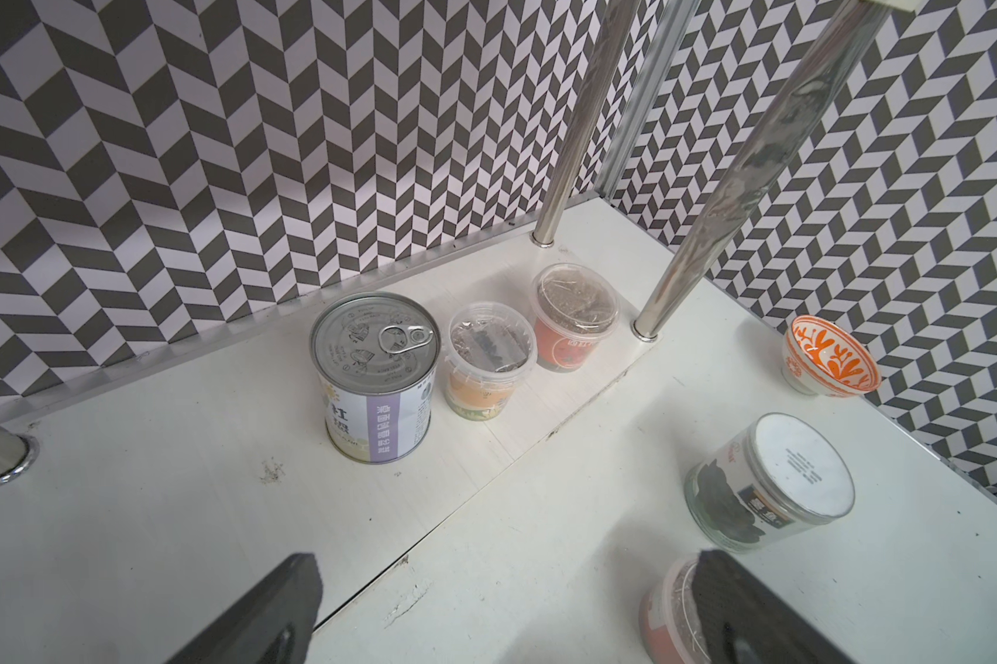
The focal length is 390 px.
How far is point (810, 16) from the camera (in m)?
0.500
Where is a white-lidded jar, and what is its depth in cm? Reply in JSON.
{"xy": [772, 487], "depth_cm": 30.4}
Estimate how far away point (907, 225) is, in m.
0.506
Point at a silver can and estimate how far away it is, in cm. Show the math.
Pixel: (374, 336)
Edges: (364, 293), (399, 457)
Apparent span = √((399 − 364)² + (457 − 293)²) = 168 px
Physical span ≈ 10.6 cm
Depth = focal length × physical span ÷ apparent span = 390 × 10.6 ÷ 168 = 24.6 cm
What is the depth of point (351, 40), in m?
0.313
